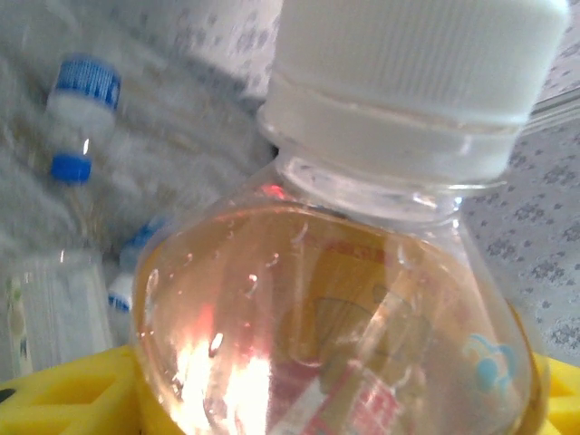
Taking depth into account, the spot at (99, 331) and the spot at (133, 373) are 255 mm apart.
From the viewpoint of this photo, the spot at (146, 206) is 408 mm away.
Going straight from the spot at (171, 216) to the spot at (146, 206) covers 34 mm.
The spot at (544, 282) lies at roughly 650 mm from the camera.
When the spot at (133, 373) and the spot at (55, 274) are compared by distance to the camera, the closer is the spot at (133, 373).
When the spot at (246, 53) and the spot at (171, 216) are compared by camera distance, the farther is the spot at (246, 53).
